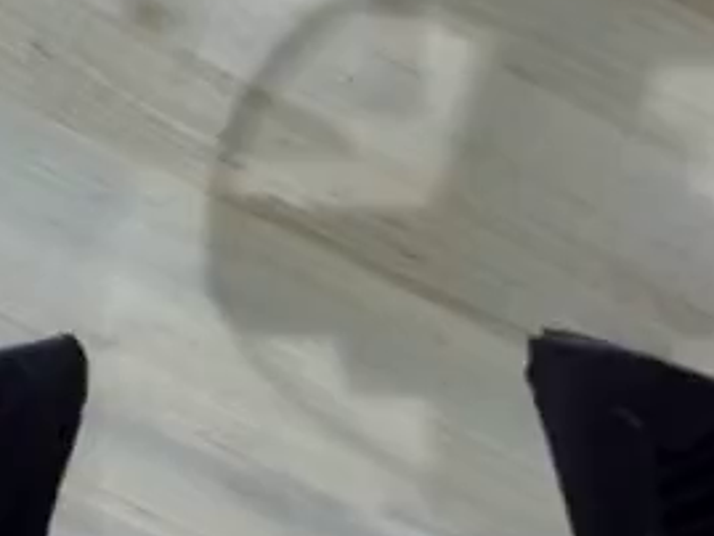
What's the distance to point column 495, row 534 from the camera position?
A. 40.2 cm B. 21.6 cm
A
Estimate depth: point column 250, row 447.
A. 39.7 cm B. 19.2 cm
A
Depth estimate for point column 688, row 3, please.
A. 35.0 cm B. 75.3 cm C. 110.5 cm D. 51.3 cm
A
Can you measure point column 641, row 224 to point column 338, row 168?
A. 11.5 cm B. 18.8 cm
A
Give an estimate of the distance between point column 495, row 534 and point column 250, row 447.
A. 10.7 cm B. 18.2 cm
A
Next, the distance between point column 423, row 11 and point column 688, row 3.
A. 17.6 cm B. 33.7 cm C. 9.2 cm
C
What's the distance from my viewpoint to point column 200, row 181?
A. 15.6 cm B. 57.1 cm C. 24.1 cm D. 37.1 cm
D
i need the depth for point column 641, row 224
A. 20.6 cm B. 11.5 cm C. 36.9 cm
C
